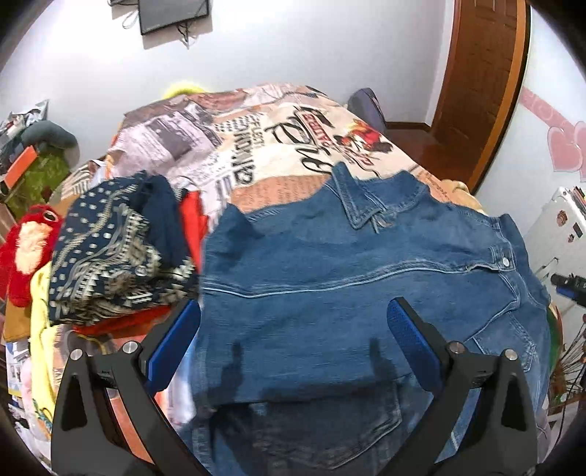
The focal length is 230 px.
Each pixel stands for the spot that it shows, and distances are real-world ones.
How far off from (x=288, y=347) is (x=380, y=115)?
1637mm

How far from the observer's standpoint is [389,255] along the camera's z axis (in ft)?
0.747

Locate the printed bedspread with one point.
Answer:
[256,147]

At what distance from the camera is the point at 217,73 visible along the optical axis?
1024 mm

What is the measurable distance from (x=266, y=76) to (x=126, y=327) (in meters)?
1.448

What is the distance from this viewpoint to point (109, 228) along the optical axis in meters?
0.223

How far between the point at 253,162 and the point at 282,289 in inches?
10.02

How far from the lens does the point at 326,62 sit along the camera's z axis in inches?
45.48

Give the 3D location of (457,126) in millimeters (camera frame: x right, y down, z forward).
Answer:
(1441, -966, 1412)

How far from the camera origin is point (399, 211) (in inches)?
11.96

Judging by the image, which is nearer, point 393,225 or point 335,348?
point 335,348

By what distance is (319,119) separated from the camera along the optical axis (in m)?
0.537

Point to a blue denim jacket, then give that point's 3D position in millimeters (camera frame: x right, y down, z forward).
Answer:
(348, 282), at (54, 45, 214)

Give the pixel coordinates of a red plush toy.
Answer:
[26,249]

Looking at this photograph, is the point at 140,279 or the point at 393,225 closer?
the point at 140,279

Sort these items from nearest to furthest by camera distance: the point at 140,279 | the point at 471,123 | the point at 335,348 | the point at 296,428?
1. the point at 296,428
2. the point at 335,348
3. the point at 140,279
4. the point at 471,123

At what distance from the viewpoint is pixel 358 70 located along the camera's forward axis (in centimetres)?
124.9

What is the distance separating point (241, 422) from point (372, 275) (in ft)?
0.588

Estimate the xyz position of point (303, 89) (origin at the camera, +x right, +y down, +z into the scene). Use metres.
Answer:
(0.035, -0.507, 0.657)

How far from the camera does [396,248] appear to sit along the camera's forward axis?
239 millimetres
